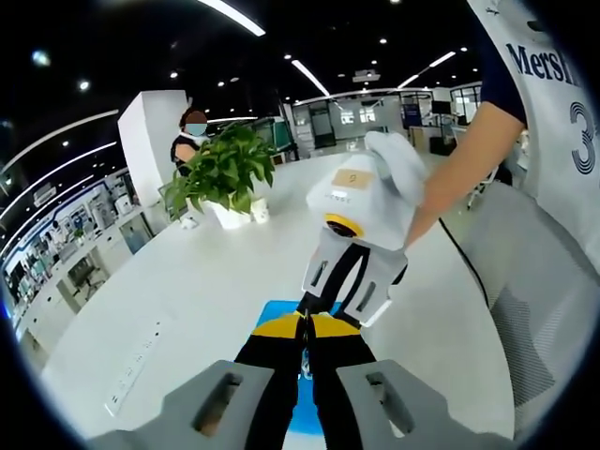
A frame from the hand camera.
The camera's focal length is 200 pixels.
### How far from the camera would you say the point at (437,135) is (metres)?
The camera is separated from the point at (437,135) by 3.784 metres.

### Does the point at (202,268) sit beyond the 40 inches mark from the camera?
No.

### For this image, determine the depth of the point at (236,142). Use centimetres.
The point at (236,142) has a depth from the camera of 55.9 centimetres.

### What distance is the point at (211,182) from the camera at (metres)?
Along the camera's viewing axis, the point at (211,182) is 0.525 metres out.

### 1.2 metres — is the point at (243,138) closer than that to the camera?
Yes.

